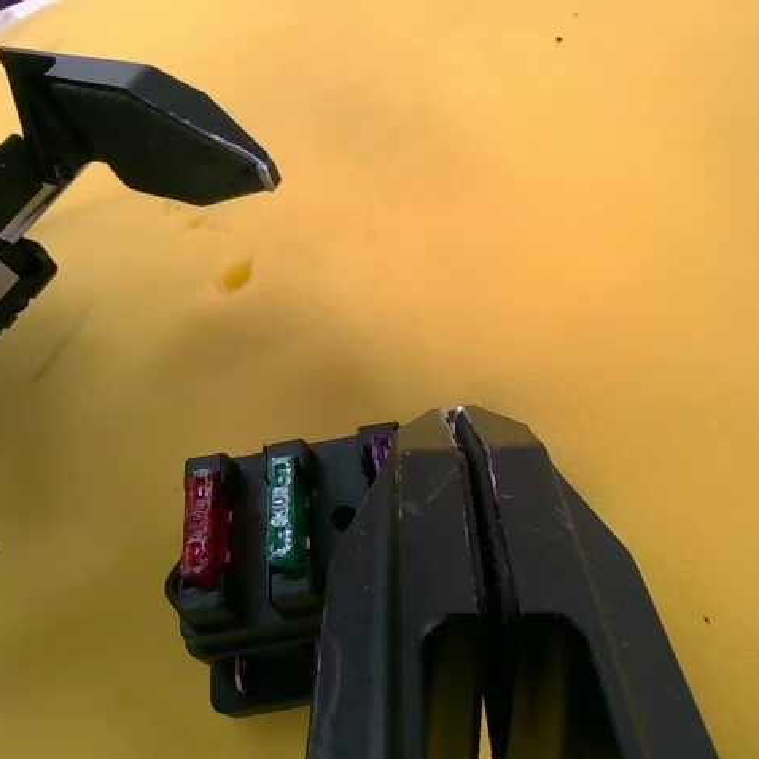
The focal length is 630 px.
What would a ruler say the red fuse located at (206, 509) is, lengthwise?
2.3 centimeters
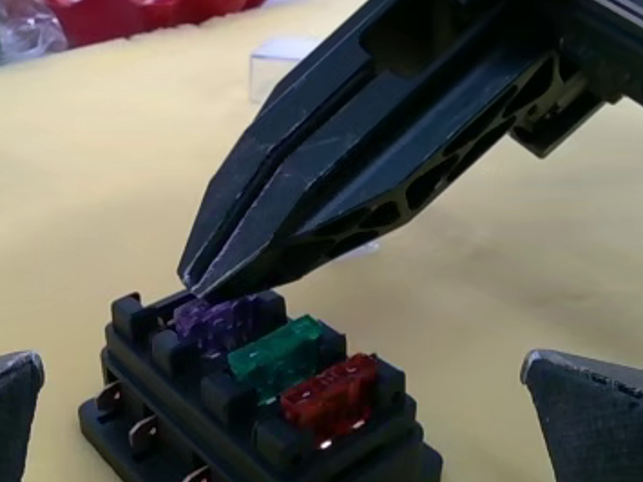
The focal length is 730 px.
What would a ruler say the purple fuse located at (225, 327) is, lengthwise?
1.7 centimeters
